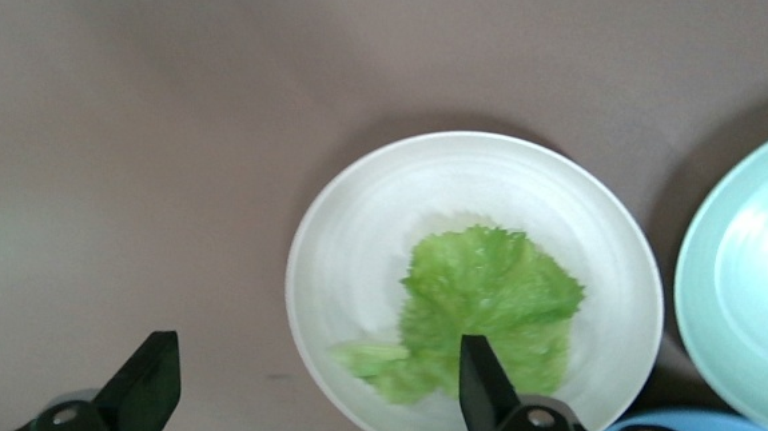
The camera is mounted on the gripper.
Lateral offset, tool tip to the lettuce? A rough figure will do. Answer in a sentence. I'd say 93 millimeters to the right.
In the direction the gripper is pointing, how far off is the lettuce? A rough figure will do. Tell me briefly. 152 millimeters ahead.
